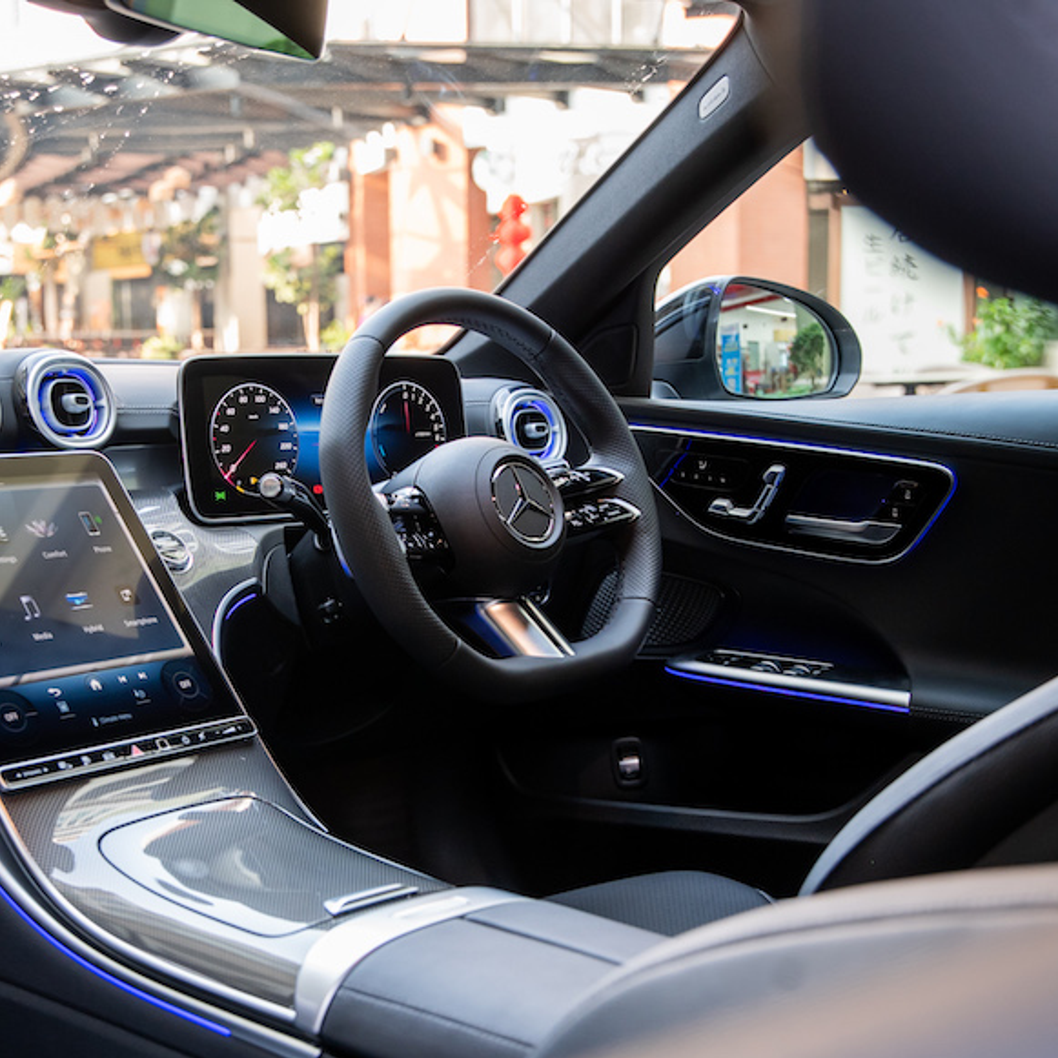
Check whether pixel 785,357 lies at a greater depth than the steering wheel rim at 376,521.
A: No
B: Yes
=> B
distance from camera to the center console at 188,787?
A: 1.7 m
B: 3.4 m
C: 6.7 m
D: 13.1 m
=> A
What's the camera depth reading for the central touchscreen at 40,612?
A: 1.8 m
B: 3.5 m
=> A
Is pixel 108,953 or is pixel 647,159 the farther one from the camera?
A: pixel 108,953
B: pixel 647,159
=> B
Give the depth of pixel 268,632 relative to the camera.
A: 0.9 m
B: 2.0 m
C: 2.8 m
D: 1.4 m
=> B
